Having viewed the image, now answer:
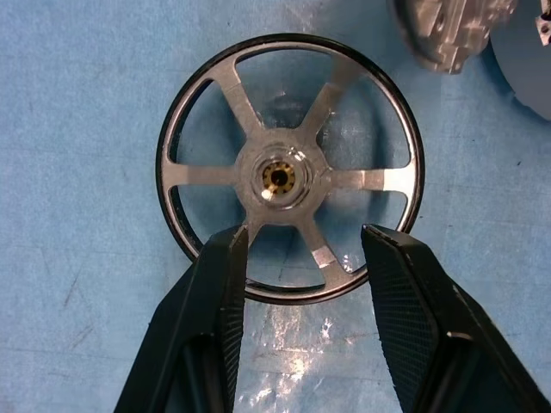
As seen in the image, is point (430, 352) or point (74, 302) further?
point (74, 302)

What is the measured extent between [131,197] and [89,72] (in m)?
0.050

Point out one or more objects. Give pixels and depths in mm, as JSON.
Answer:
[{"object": "spoked rotor", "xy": [280, 176], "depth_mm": 114}]

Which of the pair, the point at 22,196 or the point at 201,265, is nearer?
the point at 201,265

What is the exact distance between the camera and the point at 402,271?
0.075 m

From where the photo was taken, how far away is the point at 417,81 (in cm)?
12.3

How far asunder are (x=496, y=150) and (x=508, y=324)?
7.3 centimetres

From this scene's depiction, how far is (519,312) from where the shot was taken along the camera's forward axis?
0.450 feet

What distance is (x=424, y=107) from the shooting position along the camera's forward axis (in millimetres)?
124

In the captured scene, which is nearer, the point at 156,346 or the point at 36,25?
the point at 156,346

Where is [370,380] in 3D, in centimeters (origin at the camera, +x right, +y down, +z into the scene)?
(4.1, 7.5, 14.4)

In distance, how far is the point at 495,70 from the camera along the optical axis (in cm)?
12.2

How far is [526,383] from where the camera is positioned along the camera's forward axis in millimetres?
54

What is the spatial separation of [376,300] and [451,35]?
73 millimetres

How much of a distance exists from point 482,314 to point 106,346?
146 millimetres

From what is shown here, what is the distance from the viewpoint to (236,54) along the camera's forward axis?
0.117 metres

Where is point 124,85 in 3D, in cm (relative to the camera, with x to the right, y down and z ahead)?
(-5.8, -4.7, 12.7)

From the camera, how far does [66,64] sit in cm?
12.7
